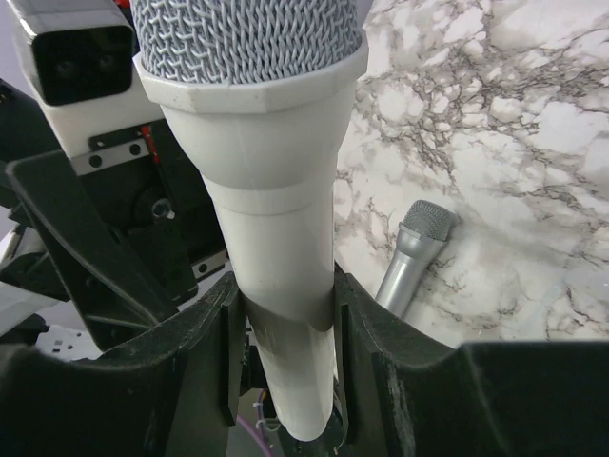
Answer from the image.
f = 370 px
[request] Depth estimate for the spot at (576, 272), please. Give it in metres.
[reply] roughly 0.273 m
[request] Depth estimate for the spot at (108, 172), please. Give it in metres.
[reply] roughly 0.188 m
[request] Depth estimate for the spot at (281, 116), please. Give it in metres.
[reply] roughly 0.072 m
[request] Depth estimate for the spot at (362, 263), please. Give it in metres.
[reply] roughly 0.496 m
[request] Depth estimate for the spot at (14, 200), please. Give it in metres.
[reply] roughly 0.241 m
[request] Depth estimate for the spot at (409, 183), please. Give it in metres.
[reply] roughly 0.454 m
